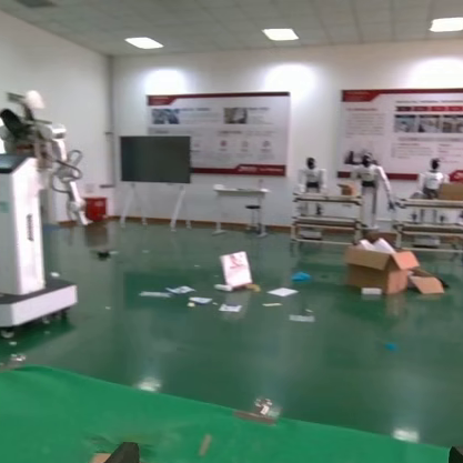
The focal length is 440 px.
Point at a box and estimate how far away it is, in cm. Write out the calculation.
Location: (370, 269)
Edges: (346, 267), (408, 274)
Apparent size = sqrt((408 - 346)**2 + (274 - 267)**2) = 62 px
Real size ~ 61.0 cm
Distance = focal length * real size / apparent size = 440 * 61.0 / 62 = 432.9 cm
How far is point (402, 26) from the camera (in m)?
6.46
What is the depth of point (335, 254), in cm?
619.4
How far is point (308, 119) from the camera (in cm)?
741.3
